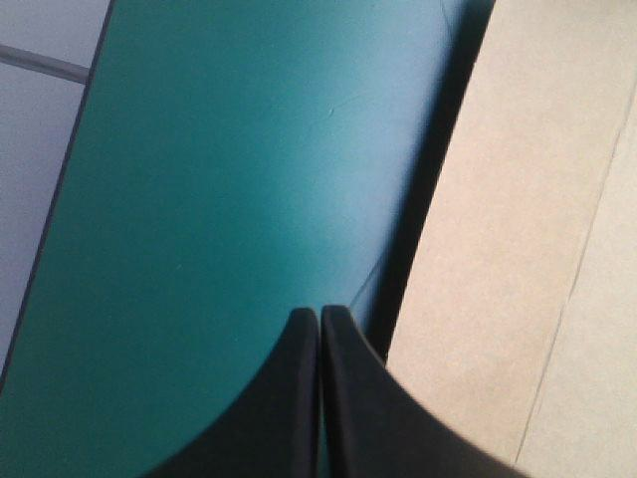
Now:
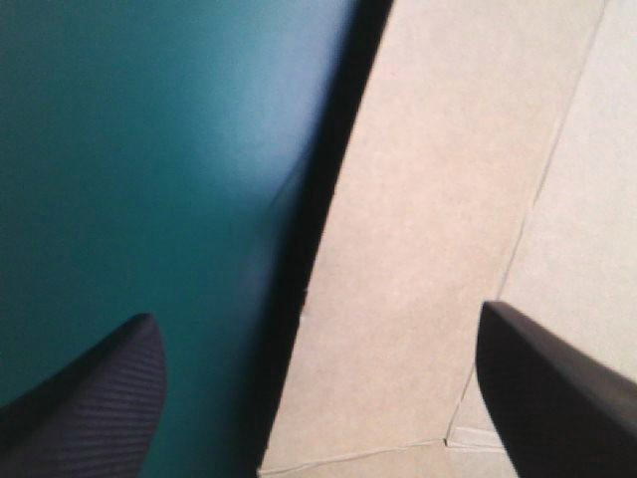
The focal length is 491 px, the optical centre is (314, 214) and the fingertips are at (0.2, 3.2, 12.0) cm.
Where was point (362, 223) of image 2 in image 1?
[428, 307]
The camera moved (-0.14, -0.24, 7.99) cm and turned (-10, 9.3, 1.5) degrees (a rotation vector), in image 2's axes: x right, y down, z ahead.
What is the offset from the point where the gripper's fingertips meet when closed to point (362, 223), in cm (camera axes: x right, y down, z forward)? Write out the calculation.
Match in image 1: (428, 307)
Lens distortion: small
Corrected for the turn = (428, 307) rotated by (10, -9.3, -1.5) degrees = (346, 217)
Parallax in x = 346 - 362 = -16 px
Pixels from centre = 346 - 314 = 32 px
Depth = (focal length * move right - pixels from centre * move ahead) / parallax = (491 * (-0.14) - 32 * 7.99) / (-16) = (-68.74 - 255.68) / (-16) = -324.42 / (-16) = 20.3 cm
Right of the camera = (x - centre x) * depth / focal length = (362 - 314) * 20.3 / 491 = 2.0 cm
Down from the camera = (y - centre y) * depth / focal length = (223 - 214) * 20.3 / 491 = 0.4 cm
From the fingertips = (right, down, depth) - fingertips = (2.0, 0.4, 20.3) - (0.2, 3.2, 12.0) = (1.8, -2.8, 8.3) cm
Between the fingers? no
